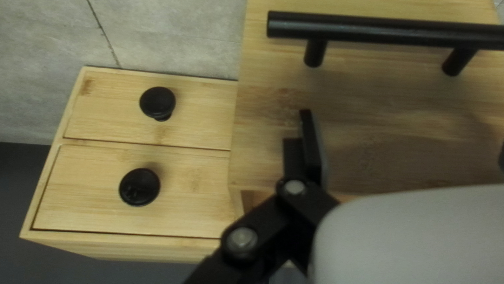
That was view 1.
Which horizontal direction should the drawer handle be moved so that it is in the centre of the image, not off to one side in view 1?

right

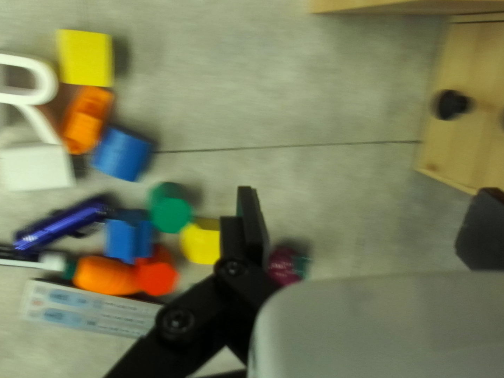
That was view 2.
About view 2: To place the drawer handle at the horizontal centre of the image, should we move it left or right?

left

